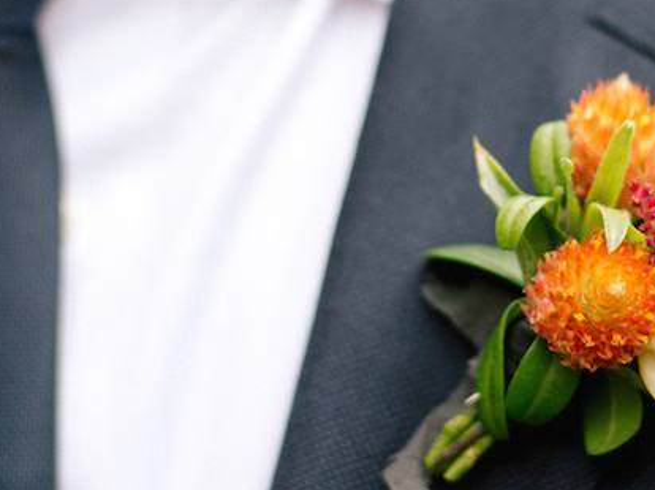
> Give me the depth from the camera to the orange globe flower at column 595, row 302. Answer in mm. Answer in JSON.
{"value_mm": 346}
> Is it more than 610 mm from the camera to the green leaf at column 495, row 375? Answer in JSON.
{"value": false}
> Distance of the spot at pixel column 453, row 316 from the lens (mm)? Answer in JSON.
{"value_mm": 395}
